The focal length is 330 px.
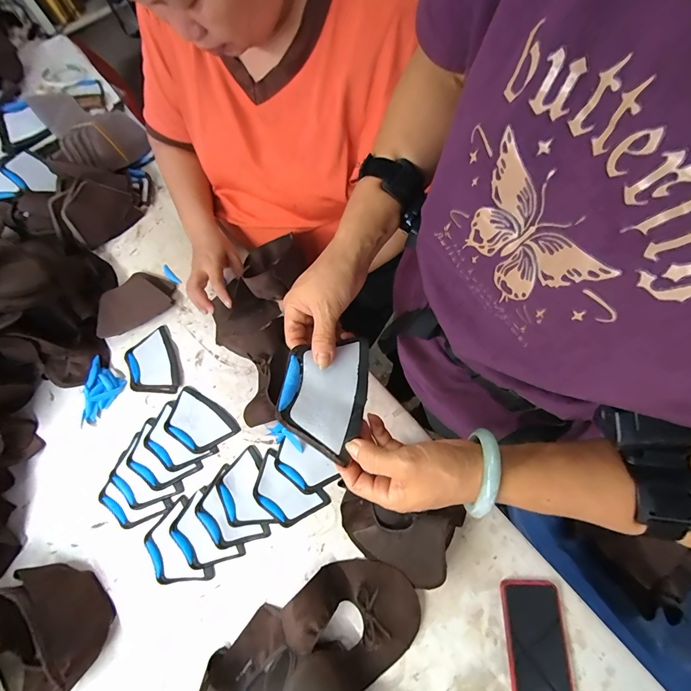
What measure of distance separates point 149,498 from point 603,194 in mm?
639

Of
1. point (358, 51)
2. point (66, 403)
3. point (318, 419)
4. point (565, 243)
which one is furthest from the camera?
point (66, 403)

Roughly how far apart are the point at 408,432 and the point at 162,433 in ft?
1.31

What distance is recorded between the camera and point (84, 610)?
459mm

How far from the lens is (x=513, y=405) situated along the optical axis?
1.088 ft

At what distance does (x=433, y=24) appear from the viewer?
0.868 ft

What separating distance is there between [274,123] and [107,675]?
81.3 centimetres

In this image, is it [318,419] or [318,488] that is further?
[318,488]

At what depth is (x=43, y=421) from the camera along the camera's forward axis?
570 millimetres

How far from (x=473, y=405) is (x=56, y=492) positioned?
0.65 metres

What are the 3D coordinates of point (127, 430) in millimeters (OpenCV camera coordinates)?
(-369, 144, 568)

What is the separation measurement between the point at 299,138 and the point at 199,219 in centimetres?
24.3

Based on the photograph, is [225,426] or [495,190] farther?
[225,426]

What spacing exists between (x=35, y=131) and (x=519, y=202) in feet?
3.19

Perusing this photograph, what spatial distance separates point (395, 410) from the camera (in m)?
0.56

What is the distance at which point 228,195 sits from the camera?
1.923 feet

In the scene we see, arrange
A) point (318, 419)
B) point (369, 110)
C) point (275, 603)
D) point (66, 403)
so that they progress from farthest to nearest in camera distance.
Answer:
point (66, 403)
point (275, 603)
point (369, 110)
point (318, 419)

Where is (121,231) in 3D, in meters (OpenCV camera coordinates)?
(-0.447, -0.229, 0.669)

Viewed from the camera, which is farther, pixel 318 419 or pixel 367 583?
pixel 367 583

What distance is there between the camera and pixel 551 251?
7.32 inches

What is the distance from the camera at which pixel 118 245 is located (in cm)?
66.3

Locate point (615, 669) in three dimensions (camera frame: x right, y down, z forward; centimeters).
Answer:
(35.6, 42.7, 44.1)

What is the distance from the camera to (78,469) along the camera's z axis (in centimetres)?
54.3
